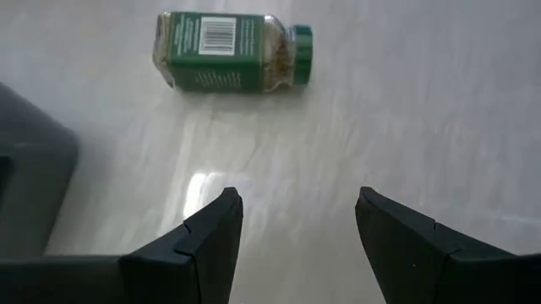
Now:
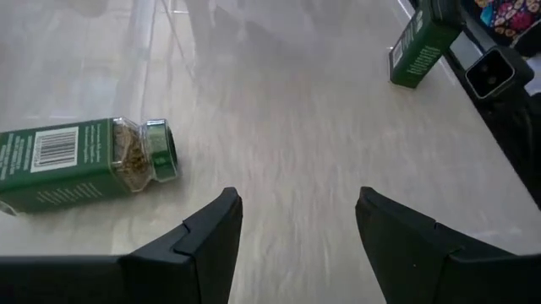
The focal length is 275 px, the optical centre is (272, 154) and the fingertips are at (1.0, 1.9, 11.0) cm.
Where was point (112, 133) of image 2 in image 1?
[263, 30]
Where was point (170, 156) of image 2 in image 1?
[310, 64]
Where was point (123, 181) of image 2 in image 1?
[263, 79]
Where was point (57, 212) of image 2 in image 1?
[199, 93]
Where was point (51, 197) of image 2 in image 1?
[205, 79]
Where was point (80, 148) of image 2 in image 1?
[237, 39]
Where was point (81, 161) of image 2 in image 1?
[238, 52]
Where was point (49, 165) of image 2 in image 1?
[212, 51]
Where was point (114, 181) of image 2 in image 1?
[258, 78]
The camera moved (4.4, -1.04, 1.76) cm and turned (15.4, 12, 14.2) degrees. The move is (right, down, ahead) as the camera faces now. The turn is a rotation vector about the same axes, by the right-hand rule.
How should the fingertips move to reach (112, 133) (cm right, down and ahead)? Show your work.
In image 1: (263, 30)
Lens distortion: small
Without the rotation = (263, 30) rotated by (-15.4, -12, -14.2) degrees = (187, 120)
Disparity in x = 187 − 112 = 75 px
Pixels from centre = 187 − 272 = -85 px
Depth = (focal length × move right − pixels from centre × move ahead) ÷ disparity = (275 × 4.4 − (-85) × 1.76) ÷ 75 = (1210 − (-149.6)) ÷ 75 = 1359.6 ÷ 75 = 18.1 cm
Right of the camera ≈ -10.7 cm
Down from the camera ≈ -1.5 cm
From the fingertips = (right, down, depth) − fingertips = (-10.7, -1.5, 18.1) − (1.0, 1.9, 11.0) = (-11.7, -3.4, 7.1) cm
Would closing now pinch that exact spot? no
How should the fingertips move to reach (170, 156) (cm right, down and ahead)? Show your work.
In image 1: (310, 64)
Lens distortion: small
Without the rotation = (310, 64) rotated by (-15.4, -12, -14.2) degrees = (239, 141)
Disparity in x = 239 − 170 = 69 px
Pixels from centre = 239 − 272 = -33 px
Depth = (focal length × move right − pixels from centre × move ahead) ÷ disparity = (275 × 4.4 − (-33) × 1.76) ÷ 69 = (1210 − (-58.08)) ÷ 69 = 1268.08 ÷ 69 = 18.4 cm
Right of the camera = (x − centre x) × depth ÷ focal length = (170 − 272) × 18.4 ÷ 275 = -6.8 cm
Down from the camera = (y − centre y) × depth ÷ focal length = (156 − 154) × 18.4 ÷ 275 = 0.1 cm
From the fingertips = (right, down, depth) − fingertips = (-6.8, 0.1, 18.4) − (1.0, 1.9, 11.0) = (-7.8, -1.8, 7.4) cm
Would closing now pinch that exact spot? no
